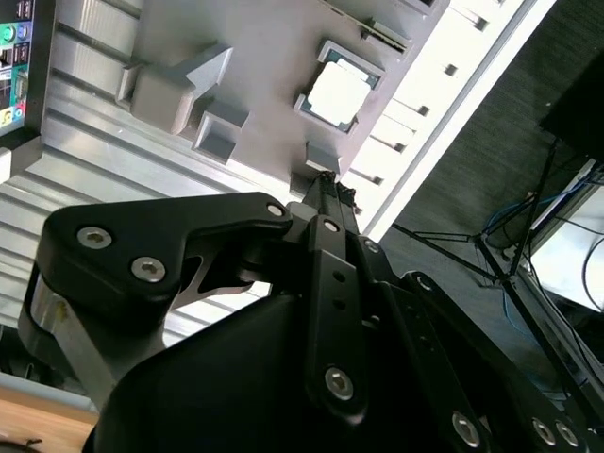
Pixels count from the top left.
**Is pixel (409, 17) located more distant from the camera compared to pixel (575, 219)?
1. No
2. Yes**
1

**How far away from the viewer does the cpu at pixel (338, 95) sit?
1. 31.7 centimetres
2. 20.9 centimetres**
1

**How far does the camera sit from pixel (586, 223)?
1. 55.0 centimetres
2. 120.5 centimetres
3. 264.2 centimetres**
2

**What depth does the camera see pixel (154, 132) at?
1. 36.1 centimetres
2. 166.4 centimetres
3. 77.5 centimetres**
1

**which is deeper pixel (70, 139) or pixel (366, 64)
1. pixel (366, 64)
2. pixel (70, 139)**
2

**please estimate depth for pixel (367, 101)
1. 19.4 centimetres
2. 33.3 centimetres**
2

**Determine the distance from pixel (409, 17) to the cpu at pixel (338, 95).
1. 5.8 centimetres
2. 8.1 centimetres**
2

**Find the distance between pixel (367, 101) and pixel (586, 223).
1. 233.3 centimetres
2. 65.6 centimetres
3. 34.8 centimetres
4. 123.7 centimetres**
4

